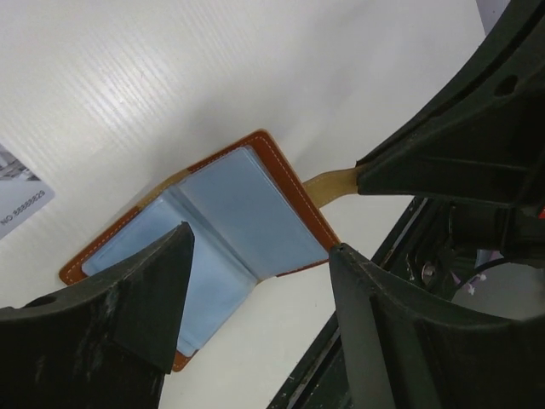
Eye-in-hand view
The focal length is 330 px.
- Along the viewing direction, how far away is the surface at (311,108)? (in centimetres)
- 29.6 cm
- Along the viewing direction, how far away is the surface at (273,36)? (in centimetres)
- 27.1 cm
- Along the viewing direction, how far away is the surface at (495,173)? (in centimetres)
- 16.7 cm
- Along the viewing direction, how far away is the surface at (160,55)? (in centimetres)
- 21.8 cm
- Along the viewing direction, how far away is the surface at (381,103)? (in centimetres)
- 35.6 cm
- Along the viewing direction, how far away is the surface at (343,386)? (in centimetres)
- 32.8 cm
